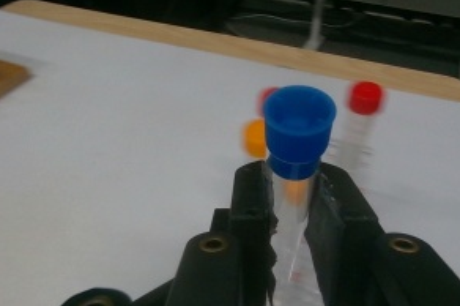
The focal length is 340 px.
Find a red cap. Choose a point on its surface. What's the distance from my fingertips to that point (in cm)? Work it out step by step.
Where the fingertips would meet: at (281, 193), depth: about 11.2 cm
Red cap: at (364, 98), depth: about 19.2 cm
Forward = object depth - fingertip depth = 19.2 - 11.2 = 8.0 cm
Right of the fingertips: about 5.3 cm
Down from the fingertips: about -4.8 cm
Distance = sqrt(forward^2 + right^2 + down^2) = sqrt(8.0^2 + 5.3^2 + (-4.8)^2) = 10.7 cm
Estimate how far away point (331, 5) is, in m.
2.003
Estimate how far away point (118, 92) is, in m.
0.413
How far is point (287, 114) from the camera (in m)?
0.066
